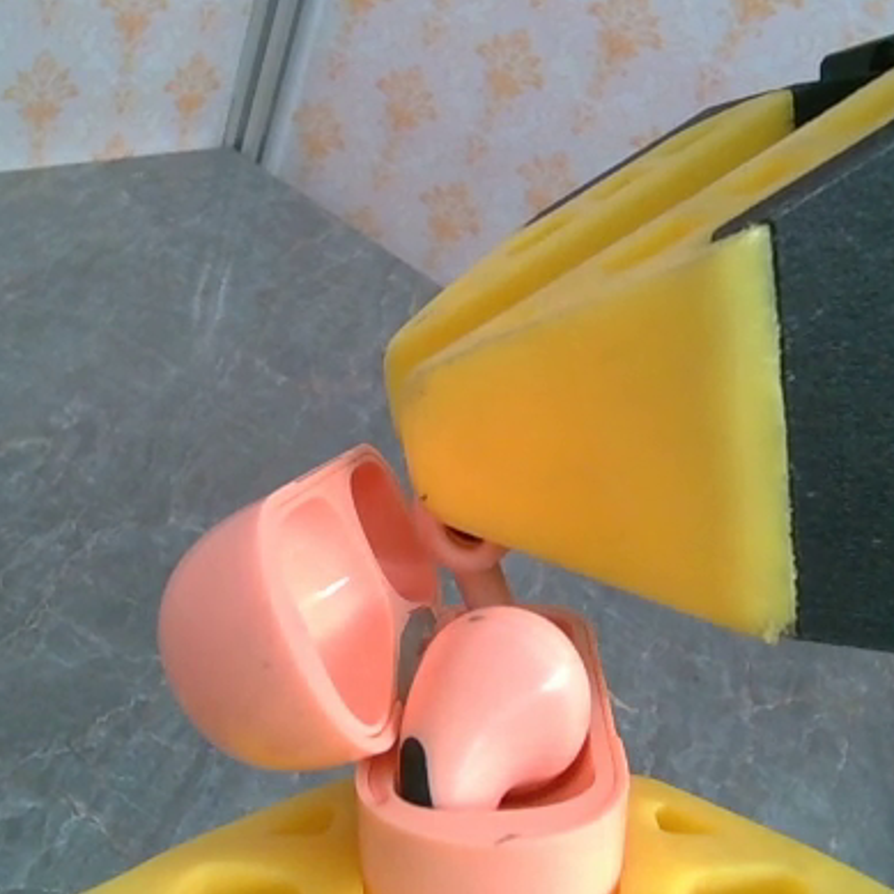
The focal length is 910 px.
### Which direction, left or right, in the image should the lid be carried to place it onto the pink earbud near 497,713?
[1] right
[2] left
1

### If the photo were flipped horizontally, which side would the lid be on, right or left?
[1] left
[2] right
2

